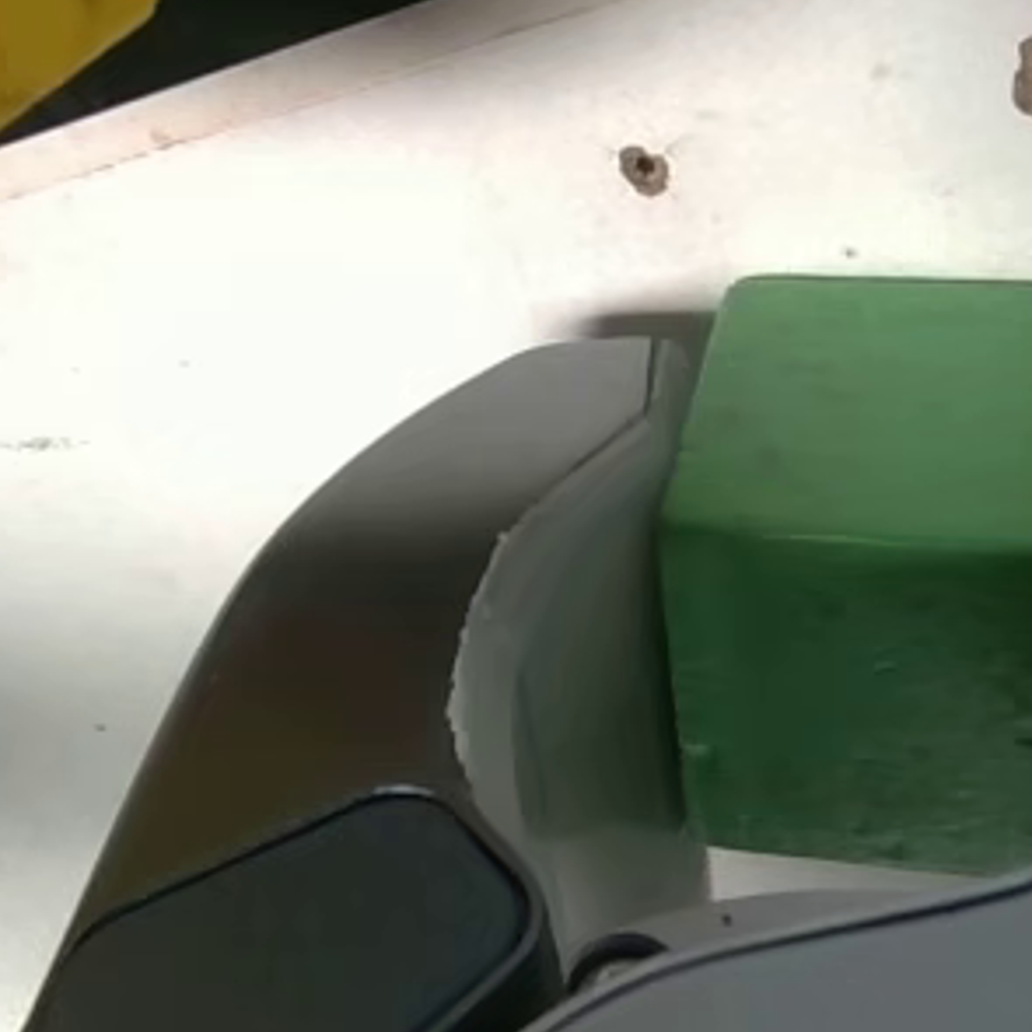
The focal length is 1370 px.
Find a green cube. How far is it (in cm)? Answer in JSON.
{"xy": [932, 495], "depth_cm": 10.6}
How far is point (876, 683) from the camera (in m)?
0.110
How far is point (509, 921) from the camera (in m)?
0.067
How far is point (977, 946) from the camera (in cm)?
6.0
